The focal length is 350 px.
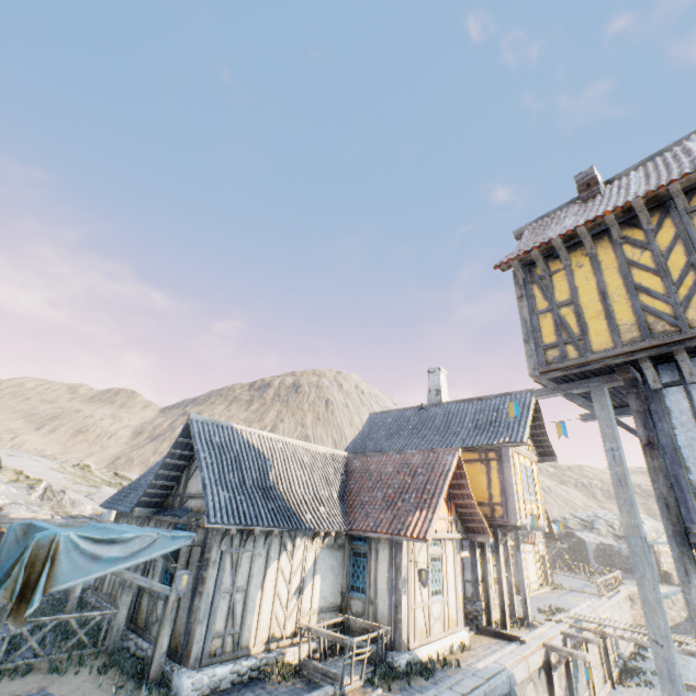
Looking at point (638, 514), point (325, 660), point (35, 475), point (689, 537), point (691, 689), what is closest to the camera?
point (689, 537)

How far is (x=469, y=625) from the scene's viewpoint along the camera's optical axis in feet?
46.0

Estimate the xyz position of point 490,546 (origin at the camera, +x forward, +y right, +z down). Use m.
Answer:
(16.37, 6.63, 9.26)

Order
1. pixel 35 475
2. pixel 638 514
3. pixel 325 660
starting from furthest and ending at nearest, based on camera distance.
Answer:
pixel 35 475 → pixel 325 660 → pixel 638 514

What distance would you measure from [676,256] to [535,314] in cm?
261

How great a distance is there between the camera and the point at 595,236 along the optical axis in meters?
7.77

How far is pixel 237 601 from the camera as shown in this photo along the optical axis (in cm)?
924

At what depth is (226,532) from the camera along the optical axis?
363 inches

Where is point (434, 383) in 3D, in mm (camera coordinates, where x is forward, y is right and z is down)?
(21330, 5241, 2201)

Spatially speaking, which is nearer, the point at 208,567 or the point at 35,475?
the point at 208,567

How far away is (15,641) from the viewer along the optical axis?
990 cm

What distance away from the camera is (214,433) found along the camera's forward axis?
457 inches

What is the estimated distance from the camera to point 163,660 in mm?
8206

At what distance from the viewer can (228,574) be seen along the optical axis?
363 inches

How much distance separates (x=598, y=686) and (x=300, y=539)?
17.9 meters

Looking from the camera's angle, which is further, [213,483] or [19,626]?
[213,483]

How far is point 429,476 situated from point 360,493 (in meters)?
2.86

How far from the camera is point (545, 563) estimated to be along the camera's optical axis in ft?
84.7

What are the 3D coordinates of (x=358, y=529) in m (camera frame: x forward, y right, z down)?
(11.86, 0.35, 6.15)

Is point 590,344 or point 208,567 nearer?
point 590,344

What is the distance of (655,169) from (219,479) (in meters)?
13.7

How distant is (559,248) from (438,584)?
11.4 metres

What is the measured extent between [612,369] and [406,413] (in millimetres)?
14570
